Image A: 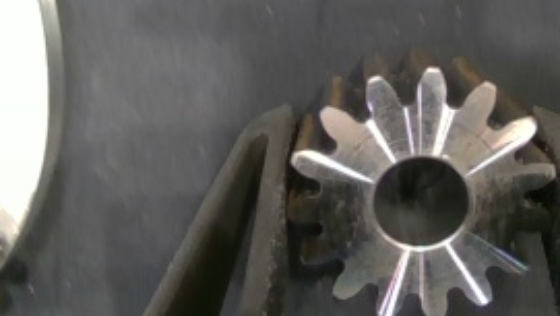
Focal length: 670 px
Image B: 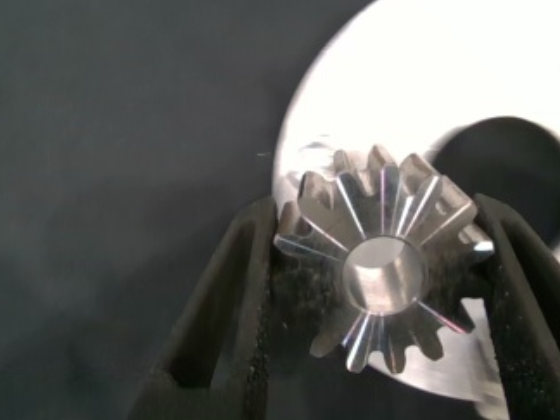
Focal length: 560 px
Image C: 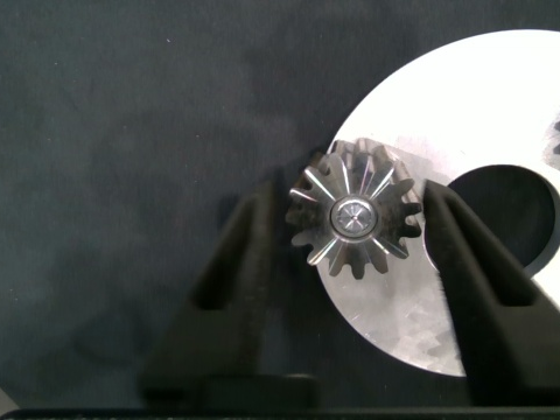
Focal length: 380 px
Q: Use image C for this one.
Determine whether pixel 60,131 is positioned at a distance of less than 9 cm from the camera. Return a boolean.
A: false
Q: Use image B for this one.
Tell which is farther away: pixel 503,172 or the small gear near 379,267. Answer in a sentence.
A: That would be pixel 503,172.
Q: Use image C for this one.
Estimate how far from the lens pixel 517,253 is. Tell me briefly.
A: 14.0 cm.
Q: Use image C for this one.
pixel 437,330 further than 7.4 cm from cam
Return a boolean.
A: true
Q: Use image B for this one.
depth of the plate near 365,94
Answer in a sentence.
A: It's 16.7 cm away.
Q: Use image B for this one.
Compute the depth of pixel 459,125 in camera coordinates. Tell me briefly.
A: 16.5 cm, roughly.
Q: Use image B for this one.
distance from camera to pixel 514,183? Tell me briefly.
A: Estimated at 16.8 cm.
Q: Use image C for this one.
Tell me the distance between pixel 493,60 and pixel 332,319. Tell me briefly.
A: 11.8 cm
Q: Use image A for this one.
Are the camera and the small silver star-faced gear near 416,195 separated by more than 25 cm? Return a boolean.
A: false
